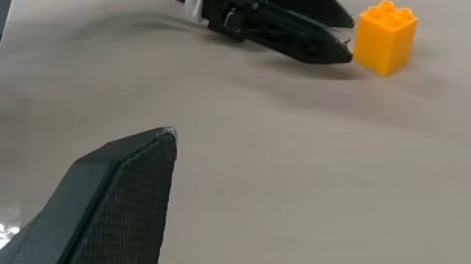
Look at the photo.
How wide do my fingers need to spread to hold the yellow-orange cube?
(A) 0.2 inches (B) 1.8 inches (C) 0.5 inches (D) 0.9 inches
B

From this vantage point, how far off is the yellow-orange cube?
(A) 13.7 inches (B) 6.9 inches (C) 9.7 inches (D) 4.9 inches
A

